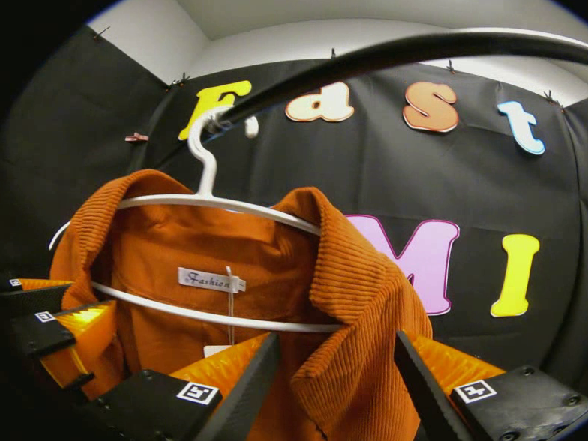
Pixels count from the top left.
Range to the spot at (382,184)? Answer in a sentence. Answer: The spot at (382,184) lies at roughly 64.0 cm from the camera.
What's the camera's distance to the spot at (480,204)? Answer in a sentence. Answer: The depth of the spot at (480,204) is 54.0 cm.
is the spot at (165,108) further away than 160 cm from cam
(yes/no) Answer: No
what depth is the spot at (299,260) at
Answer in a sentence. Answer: From the lens, the spot at (299,260) is about 18.0 cm away.
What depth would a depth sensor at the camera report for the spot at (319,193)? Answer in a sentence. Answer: From where the picture was taken, the spot at (319,193) is about 15.4 cm away.
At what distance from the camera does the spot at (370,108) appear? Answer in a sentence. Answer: In camera coordinates, the spot at (370,108) has a depth of 70.2 cm.
